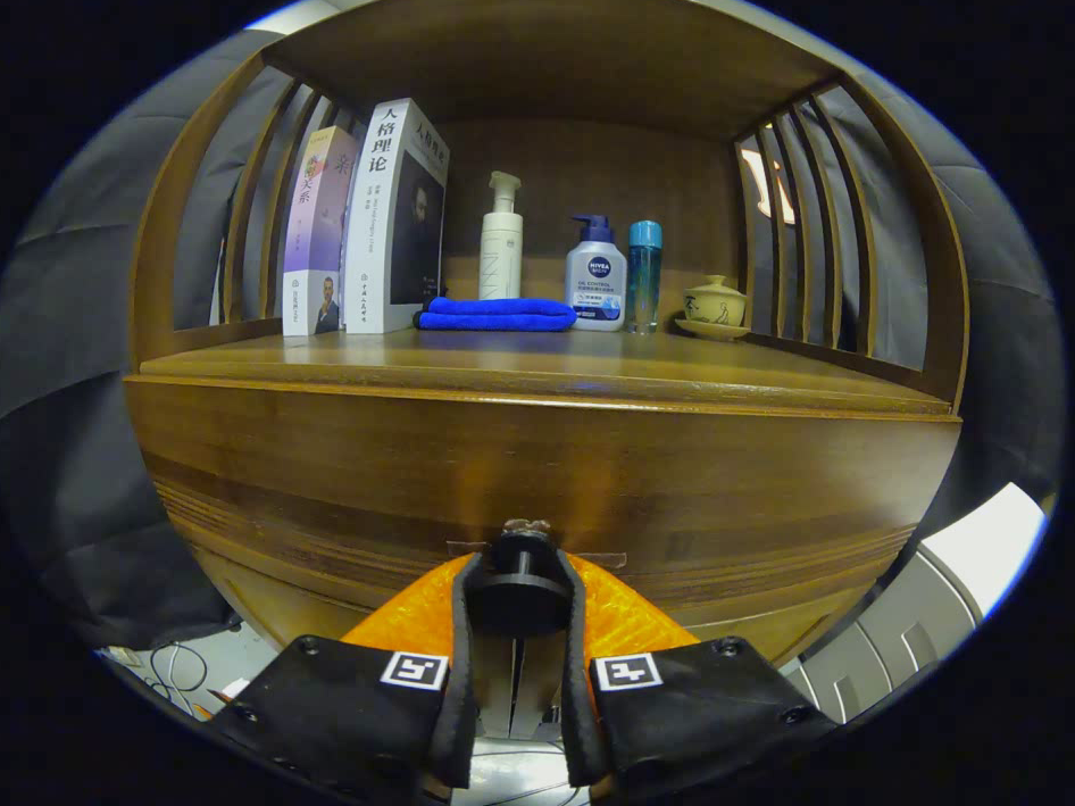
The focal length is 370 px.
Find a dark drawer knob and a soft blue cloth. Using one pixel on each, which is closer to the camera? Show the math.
Dark drawer knob: at (519, 590), depth ≈ 10.8 cm
Soft blue cloth: at (498, 320), depth ≈ 30.1 cm
Compare the depths: 10.8 < 30.1
Closer: dark drawer knob
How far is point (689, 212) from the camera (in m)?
0.40
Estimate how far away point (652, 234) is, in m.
0.33
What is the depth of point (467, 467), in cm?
13.7
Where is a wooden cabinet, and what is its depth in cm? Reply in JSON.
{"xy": [542, 465], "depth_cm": 13.5}
